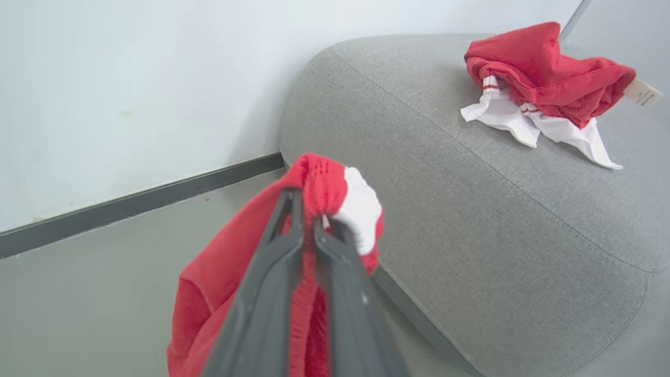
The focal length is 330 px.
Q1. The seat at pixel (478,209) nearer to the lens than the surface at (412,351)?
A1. yes

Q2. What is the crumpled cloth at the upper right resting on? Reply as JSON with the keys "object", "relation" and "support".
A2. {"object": "crumpled cloth", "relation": "on", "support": "grey upholstered furniture"}

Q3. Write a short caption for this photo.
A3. A gripper holds up a piece of red and white fabric beside a grey upholstered seat.

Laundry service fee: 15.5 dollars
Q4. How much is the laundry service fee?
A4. 15.5 dollars

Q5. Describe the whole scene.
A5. A dark two-fingered gripper is pinching a red cloth with a white part in the foreground. Behind it, a rounded grey upholstered piece of furniture has another red and white cloth lying on top. The floor is grey, and a pale wall with a dark baseboard runs along the back.

